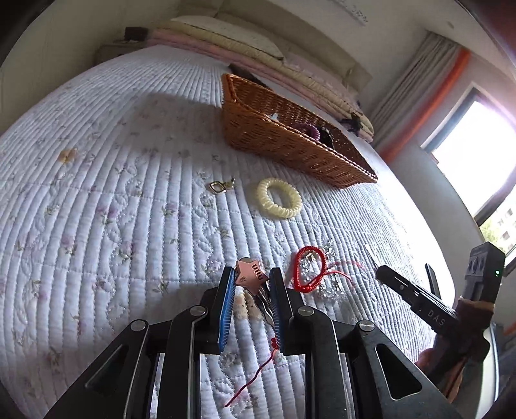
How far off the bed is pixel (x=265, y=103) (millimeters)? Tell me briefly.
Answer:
It's 37 millimetres up.
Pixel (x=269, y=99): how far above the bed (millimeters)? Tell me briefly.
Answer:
It's 47 millimetres up.
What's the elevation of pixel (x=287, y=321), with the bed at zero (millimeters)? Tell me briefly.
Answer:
It's 55 millimetres up.
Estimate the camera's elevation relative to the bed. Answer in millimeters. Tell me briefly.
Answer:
The camera is at 123 millimetres.
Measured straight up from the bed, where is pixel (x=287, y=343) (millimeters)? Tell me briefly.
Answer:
It's 58 millimetres up.
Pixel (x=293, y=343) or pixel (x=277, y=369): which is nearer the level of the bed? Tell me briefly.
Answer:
Pixel (x=277, y=369) is lower.
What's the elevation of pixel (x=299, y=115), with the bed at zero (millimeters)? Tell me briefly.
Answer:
Its height is 46 millimetres.
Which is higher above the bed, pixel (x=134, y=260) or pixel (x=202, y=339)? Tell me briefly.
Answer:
It's pixel (x=202, y=339).
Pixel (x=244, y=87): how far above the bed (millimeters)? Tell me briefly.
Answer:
Its height is 50 millimetres.
